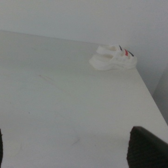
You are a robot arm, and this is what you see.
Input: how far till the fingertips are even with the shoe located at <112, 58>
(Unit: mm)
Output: 382 millimetres
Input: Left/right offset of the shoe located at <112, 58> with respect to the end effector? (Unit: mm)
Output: 125 millimetres right
